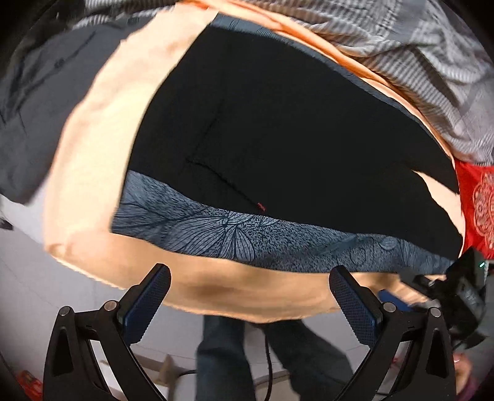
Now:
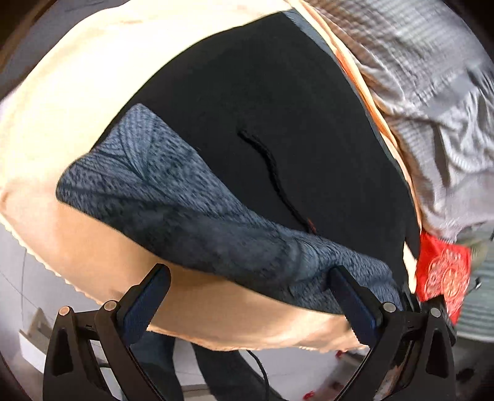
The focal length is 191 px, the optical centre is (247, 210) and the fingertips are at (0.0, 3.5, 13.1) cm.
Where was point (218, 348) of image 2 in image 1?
[262, 320]
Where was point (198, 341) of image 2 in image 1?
[242, 317]
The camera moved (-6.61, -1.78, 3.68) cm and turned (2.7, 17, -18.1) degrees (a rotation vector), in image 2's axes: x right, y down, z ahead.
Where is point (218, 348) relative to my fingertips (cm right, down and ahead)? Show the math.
Same point in image 1: (262, 320)
Lens distortion: significant, but it mostly cancels in the depth
Without the rotation = (262, 320) rotated by (-2.7, -17, 18.1) degrees = (165, 328)
Parallax in x = 165 − 218 = -53 px
Pixels from centre = 165 − 247 = -82 px
Depth = (focal length × move right − pixels from centre × move ahead) / parallax = (191 × (-6.61) − (-82) × 3.68) / (-53) = (-1262.51 − (-301.76)) / (-53) = -960.75 / (-53) = 18.1 cm
Right of the camera ≈ -3.5 cm
Down from the camera ≈ 16.3 cm
Offset = (right, down, depth) − fingertips = (-3.5, 16.3, 18.1) − (0.0, 3.5, 13.1) = (-3.5, 12.8, 5.0) cm
Is that point where the fingertips would close? no
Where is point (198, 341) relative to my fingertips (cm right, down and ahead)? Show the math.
Same point in image 1: (242, 317)
Lens distortion: significant, but it mostly cancels in the depth
Without the rotation = (242, 317) rotated by (-2.7, -17, 18.1) degrees = (143, 321)
Parallax in x = 143 − 198 = -55 px
Pixels from centre = 143 − 247 = -104 px
Depth = (focal length × move right − pixels from centre × move ahead) / parallax = (191 × (-6.61) − (-104) × 3.68) / (-55) = (-1262.51 − (-382.72)) / (-55) = -879.79 / (-55) = 16.0 cm
Right of the camera ≈ -5.1 cm
Down from the camera ≈ 13.7 cm
Offset = (right, down, depth) − fingertips = (-5.1, 13.7, 16.0) − (0.0, 3.5, 13.1) = (-5.1, 10.2, 2.9) cm
Is that point where the fingertips would close? no
